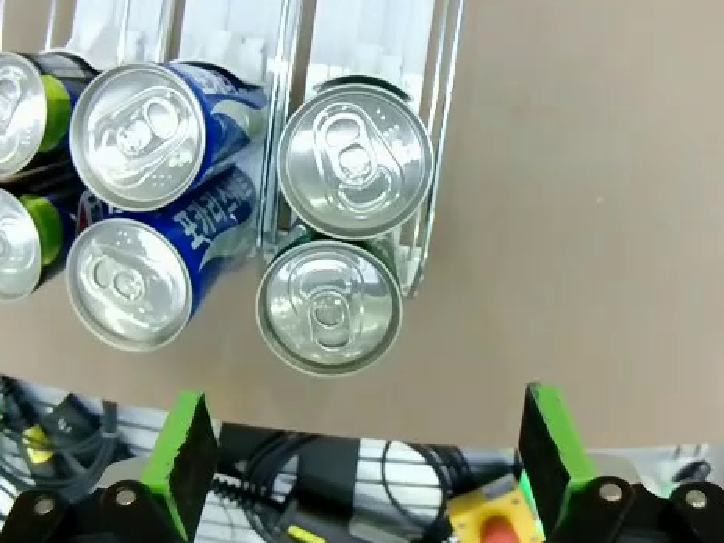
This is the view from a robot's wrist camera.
Operator: How wide is the can tops, for grasping purposes? Answer in cm. Round it. Answer in JSON.
Robot: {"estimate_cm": 5}
Operator: Can you tell how far the red stop button is from the camera? Answer in cm. Round it. Answer in JSON.
Robot: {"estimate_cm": 45}
